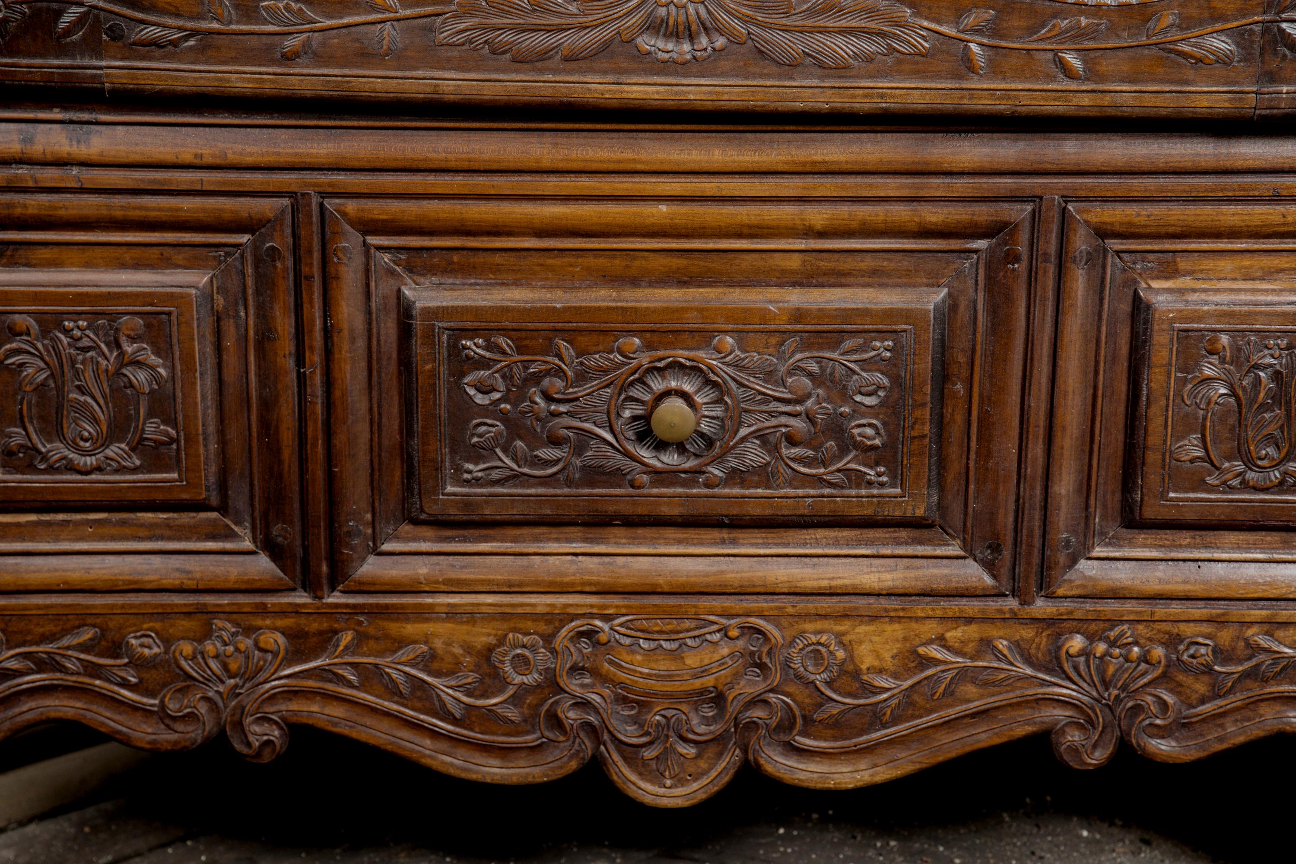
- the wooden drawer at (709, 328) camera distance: 683 millimeters
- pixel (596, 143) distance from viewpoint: 678 millimeters
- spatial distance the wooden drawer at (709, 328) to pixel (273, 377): 254 millimeters
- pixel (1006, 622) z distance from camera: 711 millimeters
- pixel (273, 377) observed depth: 688 millimeters
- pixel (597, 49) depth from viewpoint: 662 millimeters
